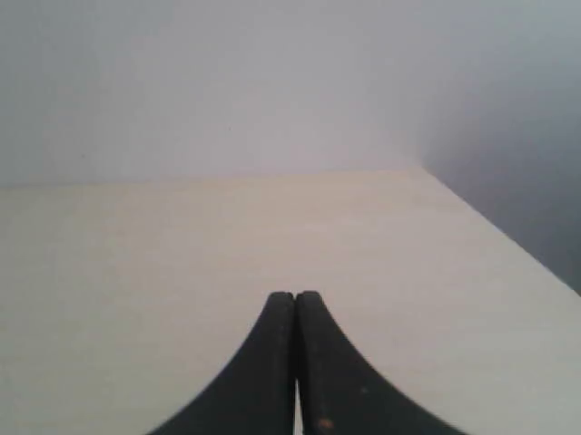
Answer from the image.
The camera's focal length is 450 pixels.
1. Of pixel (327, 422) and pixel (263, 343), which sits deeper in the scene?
Pixel (263, 343)
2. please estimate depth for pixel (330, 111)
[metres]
0.693 meters
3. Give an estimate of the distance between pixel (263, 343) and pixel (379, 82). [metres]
0.645 meters
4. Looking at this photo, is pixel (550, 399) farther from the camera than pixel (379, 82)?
No
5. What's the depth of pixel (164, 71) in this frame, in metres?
0.619 meters
